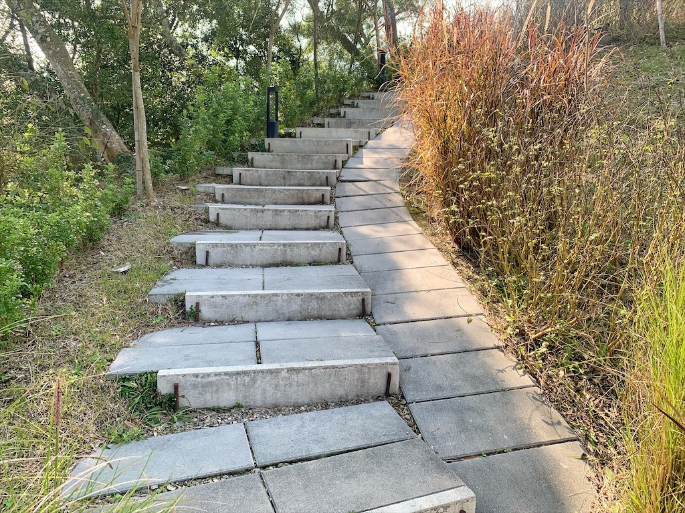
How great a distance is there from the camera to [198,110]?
5148 millimetres

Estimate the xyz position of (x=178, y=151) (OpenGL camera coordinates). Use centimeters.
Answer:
(-178, 115, -510)

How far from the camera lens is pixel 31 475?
162 centimetres

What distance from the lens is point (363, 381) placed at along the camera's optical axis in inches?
90.7

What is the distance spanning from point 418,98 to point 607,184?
1725mm

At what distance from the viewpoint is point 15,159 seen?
3.37m

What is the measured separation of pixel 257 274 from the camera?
3.37 m

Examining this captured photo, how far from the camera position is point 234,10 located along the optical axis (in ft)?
26.7

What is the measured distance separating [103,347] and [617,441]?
2417mm

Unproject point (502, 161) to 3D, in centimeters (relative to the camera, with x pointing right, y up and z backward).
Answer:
(103, 62, -302)

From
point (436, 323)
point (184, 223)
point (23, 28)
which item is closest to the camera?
point (436, 323)

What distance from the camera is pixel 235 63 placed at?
8594mm

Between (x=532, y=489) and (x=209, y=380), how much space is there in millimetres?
1433

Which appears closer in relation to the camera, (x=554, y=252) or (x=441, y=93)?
(x=554, y=252)

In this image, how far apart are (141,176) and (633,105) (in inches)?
156

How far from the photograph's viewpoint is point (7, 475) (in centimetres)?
132

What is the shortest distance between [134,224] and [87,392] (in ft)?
6.71

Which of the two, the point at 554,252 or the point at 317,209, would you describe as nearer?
the point at 554,252

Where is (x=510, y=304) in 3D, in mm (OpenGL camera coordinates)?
(952, -274, -2648)

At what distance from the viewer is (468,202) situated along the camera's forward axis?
3.29 m

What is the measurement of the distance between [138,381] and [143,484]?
59 cm

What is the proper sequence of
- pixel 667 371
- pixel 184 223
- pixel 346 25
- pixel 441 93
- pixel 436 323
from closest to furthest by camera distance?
pixel 667 371 < pixel 436 323 < pixel 441 93 < pixel 184 223 < pixel 346 25

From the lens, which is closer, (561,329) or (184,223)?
(561,329)
